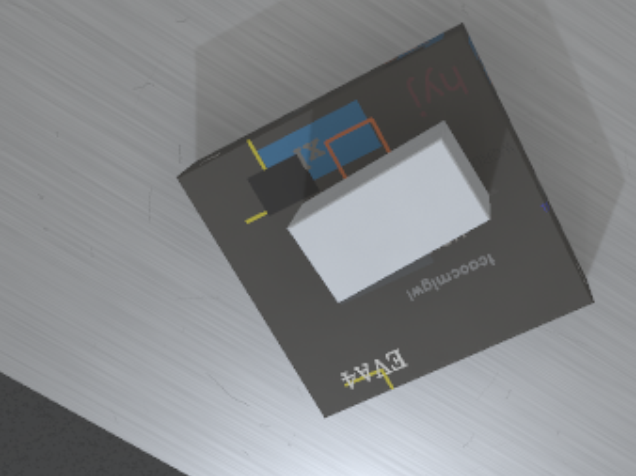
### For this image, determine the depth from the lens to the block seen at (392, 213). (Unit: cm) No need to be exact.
34 centimeters

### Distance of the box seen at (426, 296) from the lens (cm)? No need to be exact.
38 centimeters

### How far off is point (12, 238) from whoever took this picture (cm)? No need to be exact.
44 centimeters

